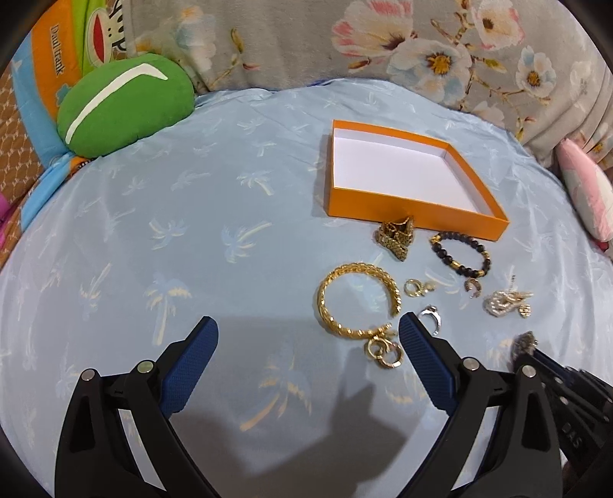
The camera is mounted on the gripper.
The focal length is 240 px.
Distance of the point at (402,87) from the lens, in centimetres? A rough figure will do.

It's about 44 cm away.

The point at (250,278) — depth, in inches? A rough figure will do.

7 in from the camera.

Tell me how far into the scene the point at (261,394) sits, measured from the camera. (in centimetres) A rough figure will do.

I'd estimate 11 cm.

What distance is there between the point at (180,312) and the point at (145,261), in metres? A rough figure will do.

About 0.07 m apart.

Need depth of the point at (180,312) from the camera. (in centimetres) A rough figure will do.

I'd say 14 cm.

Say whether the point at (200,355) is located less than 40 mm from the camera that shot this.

No

